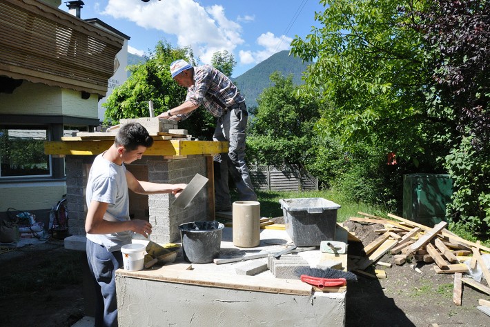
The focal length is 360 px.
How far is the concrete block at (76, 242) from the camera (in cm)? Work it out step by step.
Opposite edges: (63, 243), (85, 243)
True size ~ 30.9 cm
Apparent size = 85 - 63 = 22 px
Depth = focal length * true size / apparent size = 360 * 30.9 / 22 = 505.6 cm
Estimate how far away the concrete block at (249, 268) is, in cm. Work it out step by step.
Opposite edges: (235, 271), (267, 264)
True size ~ 31.9 cm
Apparent size = sqrt((267 - 235)**2 + (271 - 264)**2) = 33 px
Depth = focal length * true size / apparent size = 360 * 31.9 / 33 = 348.0 cm
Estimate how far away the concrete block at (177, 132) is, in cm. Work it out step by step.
Opposite edges: (168, 131), (187, 132)
True size ~ 25.6 cm
Apparent size = sqrt((187 - 168)**2 + (132 - 131)**2) = 19 px
Depth = focal length * true size / apparent size = 360 * 25.6 / 19 = 485.1 cm
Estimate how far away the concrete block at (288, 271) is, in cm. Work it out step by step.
Opposite edges: (274, 266), (309, 267)
True size ~ 32.4 cm
Apparent size = sqrt((309 - 274)**2 + (267 - 266)**2) = 35 px
Depth = focal length * true size / apparent size = 360 * 32.4 / 35 = 333.3 cm
